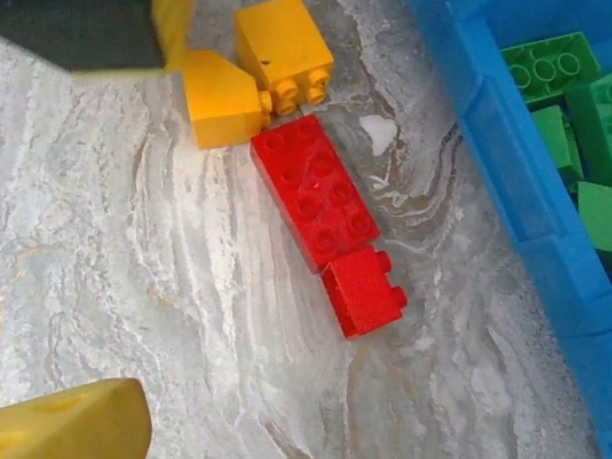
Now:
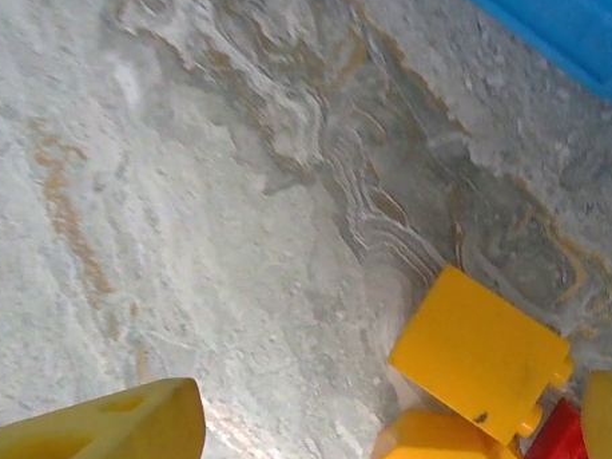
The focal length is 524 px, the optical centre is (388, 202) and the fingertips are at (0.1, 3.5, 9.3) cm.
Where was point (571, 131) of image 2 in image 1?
[395, 19]
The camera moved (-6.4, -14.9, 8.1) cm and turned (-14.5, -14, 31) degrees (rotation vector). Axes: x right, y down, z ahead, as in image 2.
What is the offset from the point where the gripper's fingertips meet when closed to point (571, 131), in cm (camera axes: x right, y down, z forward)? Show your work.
Match in image 1: (395, 19)
Lens distortion: small
Corrected for the turn = (395, 19) rotated by (14.5, 14, -31) degrees = (380, -154)
Shift in y = -154 - 131 = -285 px
Pixels from centre = -154 - 202 = -356 px
Depth = (focal length · move down - pixels from centre · move ahead) / shift = (524 · (-14.9) - (-356) · 8.1) / (-285) = (-7807.6 - (-2883.6)) / (-285) = -4924 / (-285) = 17.3 cm
Right of the camera = (x - centre x) · depth / focal length = (571 - 388) · 17.3 / 524 = 6.0 cm
Down from the camera = (y - centre y) · depth / focal length = (131 - 202) · 17.3 / 524 = -2.3 cm
Offset = (right, down, depth) - fingertips = (6.0, -2.3, 17.3) - (0.1, 3.5, 9.3) = (5.9, -5.8, 8.0) cm
Between the fingers? no
